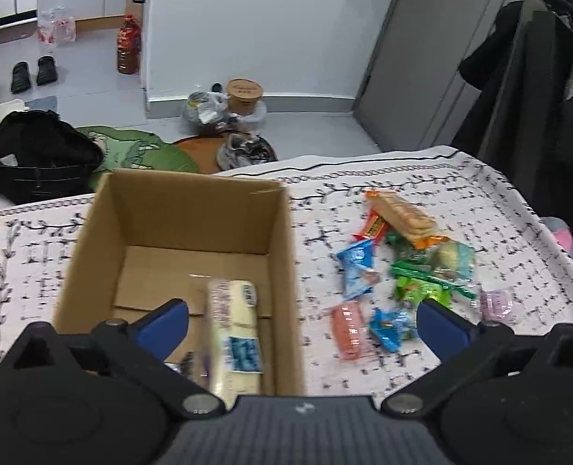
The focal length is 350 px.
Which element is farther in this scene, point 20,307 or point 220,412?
point 20,307

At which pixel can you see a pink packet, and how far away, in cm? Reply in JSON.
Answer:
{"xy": [347, 330], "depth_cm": 29.6}

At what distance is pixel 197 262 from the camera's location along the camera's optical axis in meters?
0.325

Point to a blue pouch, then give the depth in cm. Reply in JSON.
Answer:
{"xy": [356, 269], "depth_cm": 32.9}

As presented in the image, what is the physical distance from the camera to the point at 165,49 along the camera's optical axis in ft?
3.569

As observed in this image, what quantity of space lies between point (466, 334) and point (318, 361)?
21.4 cm

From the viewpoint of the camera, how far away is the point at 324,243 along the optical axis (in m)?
0.374

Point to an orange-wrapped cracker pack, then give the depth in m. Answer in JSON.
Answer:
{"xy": [405, 218], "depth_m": 0.354}

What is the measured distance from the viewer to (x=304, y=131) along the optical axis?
139.0cm

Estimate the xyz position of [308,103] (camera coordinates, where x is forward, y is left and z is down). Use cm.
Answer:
(146.3, -9.2, -56.9)

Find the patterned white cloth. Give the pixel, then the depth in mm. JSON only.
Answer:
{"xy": [471, 197], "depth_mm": 465}

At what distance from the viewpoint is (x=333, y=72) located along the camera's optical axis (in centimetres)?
139.1

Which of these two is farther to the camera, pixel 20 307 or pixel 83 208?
pixel 83 208

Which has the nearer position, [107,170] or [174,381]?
[174,381]

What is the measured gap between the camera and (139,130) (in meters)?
1.168

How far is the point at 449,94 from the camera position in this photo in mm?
1040

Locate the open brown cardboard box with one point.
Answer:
(281, 234)

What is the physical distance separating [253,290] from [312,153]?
1081 mm

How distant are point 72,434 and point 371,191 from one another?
39.0 cm

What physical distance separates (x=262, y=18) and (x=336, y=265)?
1.121m

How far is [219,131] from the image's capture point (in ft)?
3.943

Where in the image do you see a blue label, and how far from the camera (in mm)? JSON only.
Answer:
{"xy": [246, 356], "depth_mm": 243}

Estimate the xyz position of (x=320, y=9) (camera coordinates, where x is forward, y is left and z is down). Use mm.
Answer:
(1135, -123, -858)
